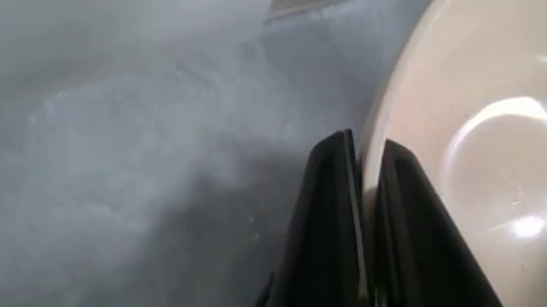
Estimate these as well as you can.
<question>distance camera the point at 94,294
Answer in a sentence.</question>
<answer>The depth of the point at 94,294 is 700mm.</answer>
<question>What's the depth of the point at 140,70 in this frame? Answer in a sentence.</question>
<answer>The photo places the point at 140,70 at a depth of 732mm.</answer>
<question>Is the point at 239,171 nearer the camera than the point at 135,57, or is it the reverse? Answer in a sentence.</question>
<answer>The nearer to the camera, of the point at 239,171 and the point at 135,57, is the point at 135,57.</answer>
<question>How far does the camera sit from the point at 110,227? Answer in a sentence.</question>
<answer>The camera depth at the point at 110,227 is 710mm.</answer>
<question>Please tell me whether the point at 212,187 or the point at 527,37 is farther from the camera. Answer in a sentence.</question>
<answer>Comparing the point at 212,187 with the point at 527,37, the object at greater depth is the point at 212,187.</answer>
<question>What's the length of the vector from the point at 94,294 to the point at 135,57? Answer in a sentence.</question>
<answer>From the point at 94,294 to the point at 135,57 it is 307mm.</answer>
